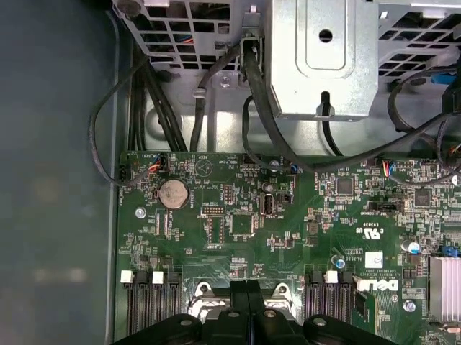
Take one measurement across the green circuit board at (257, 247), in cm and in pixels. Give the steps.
Real size ≈ 23.3 cm
Edge pixels: (117, 245), (439, 250)
Apparent size = √((439 - 117)² + (250 - 245)²) = 322 px
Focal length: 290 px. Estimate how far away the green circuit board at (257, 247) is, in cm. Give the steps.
Depth = focal length × real size / apparent size = 290 × 23.3 / 322 = 21.0 cm
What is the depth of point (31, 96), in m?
0.113
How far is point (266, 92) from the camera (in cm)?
13.5
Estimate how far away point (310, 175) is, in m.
0.206
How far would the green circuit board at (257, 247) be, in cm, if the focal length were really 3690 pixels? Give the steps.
Depth = focal length × real size / apparent size = 3690 × 23.3 / 322 = 267.0 cm
